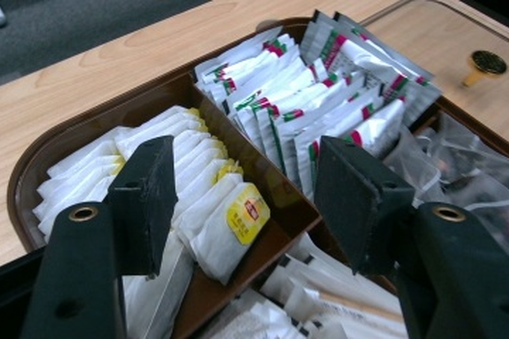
Question: How long would the yellow-tagged tea bag located at (225, 223) be if I held it up to a ruler? Give it in mm.
Answer: close to 59 millimetres

